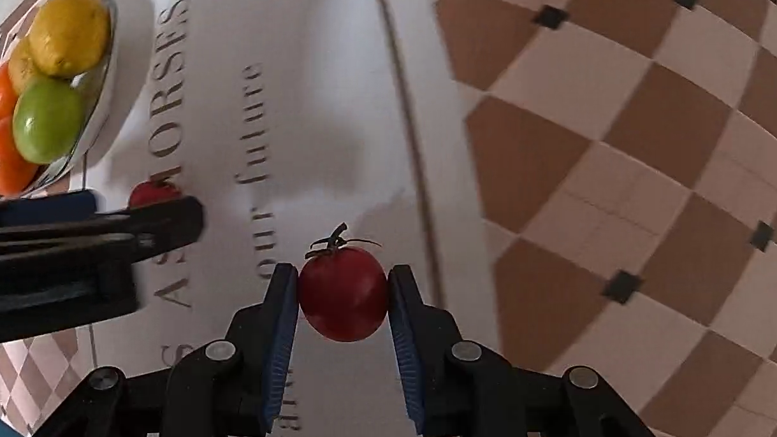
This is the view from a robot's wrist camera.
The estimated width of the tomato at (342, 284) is 1.1 inches.
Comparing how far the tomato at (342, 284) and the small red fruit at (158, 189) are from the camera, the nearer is the tomato.
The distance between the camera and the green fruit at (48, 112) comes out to 7.7 inches.
